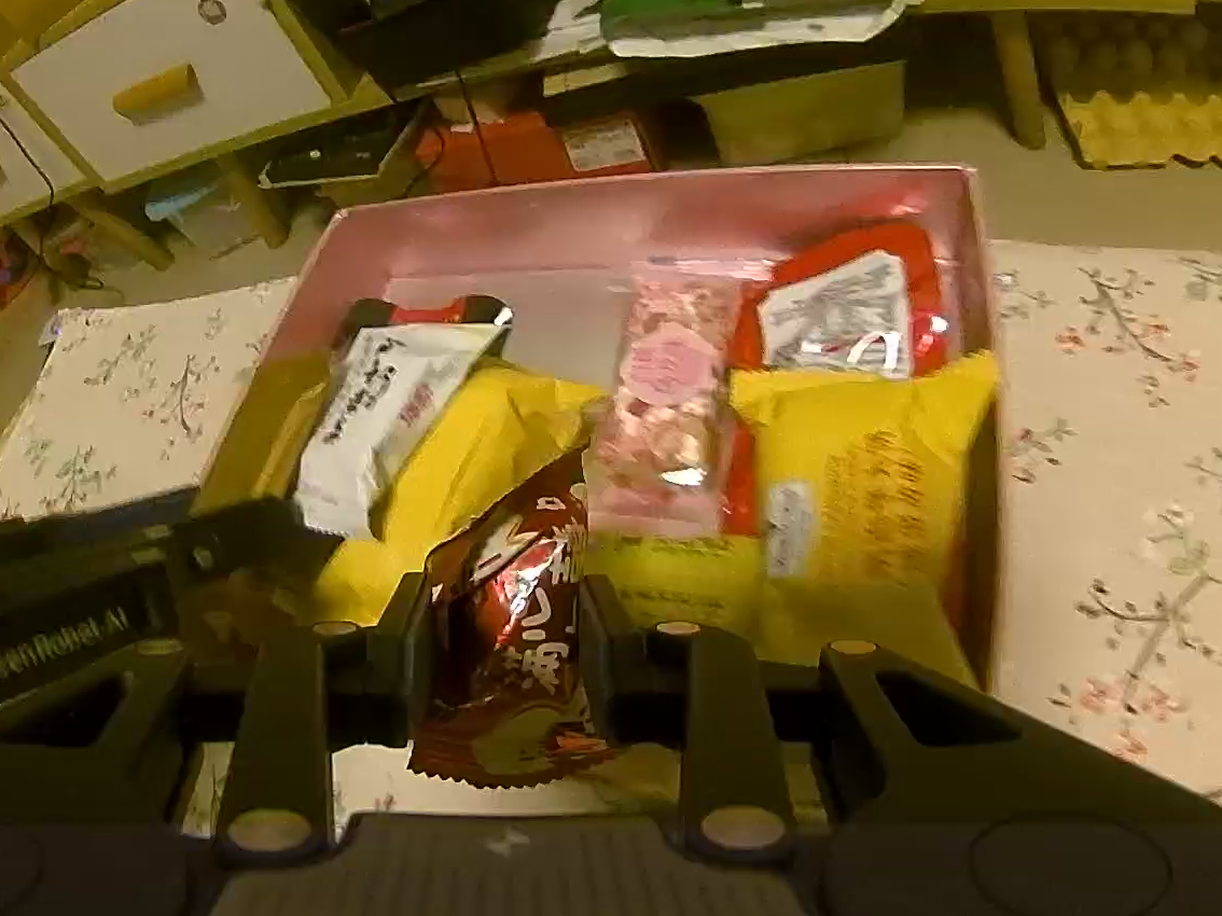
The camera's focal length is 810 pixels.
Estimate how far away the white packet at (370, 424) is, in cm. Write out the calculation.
Physical size ≈ 7.3 cm
Opposite edges: (304, 524), (439, 323)
Apparent size = √((439 - 304)² + (524 - 323)²) = 242 px
Distance from the camera = focal length × physical size / apparent size = 810 × 7.3 / 242 = 24.4 cm
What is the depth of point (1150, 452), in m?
0.18
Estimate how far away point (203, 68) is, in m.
0.69
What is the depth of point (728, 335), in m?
0.24
